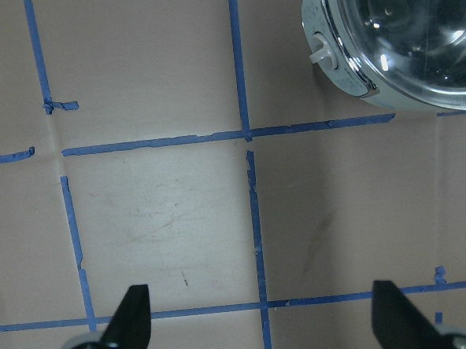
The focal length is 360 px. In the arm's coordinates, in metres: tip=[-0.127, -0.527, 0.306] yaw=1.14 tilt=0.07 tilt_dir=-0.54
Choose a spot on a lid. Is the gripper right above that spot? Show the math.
Lid: pixel (410, 20)
Where the gripper would land: (241, 164)
Error right in the image ≈ 0.175 m
Error up in the image ≈ 0.161 m
Image right, in the arm's axes = (cos(yaw), sin(yaw)) = (cos(1.14), sin(1.14)) = (0.418, 0.909)
Image up, in the arm's axes = (-sin(yaw), cos(yaw)) = (-0.909, 0.418)
Move = error right * image right + error up * image up = 0.175 * (0.418, 0.909) + 0.161 * (-0.909, 0.418) = (-0.073, 0.226) m
New position = tip + move = (-0.127, -0.527) + (-0.073, 0.226) = (-0.200, -0.301) m
Length of the move = sqrt((-0.073)^2 + 0.226^2) = 0.237 m
Lined up (within 0.02 m)? 0.237 >= 0.02, so no
